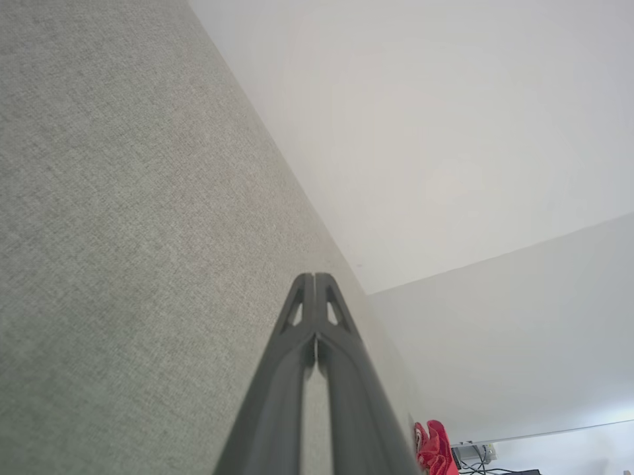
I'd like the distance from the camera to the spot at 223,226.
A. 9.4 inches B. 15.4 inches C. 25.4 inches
A.
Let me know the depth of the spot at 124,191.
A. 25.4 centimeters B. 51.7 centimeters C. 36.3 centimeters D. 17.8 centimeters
D.
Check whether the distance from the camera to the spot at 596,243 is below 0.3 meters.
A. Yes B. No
B.
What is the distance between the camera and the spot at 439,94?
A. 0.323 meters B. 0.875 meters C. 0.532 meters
C.
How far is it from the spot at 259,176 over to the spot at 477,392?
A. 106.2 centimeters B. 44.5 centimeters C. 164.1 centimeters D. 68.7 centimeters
A.
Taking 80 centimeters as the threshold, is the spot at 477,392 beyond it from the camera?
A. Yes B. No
A.
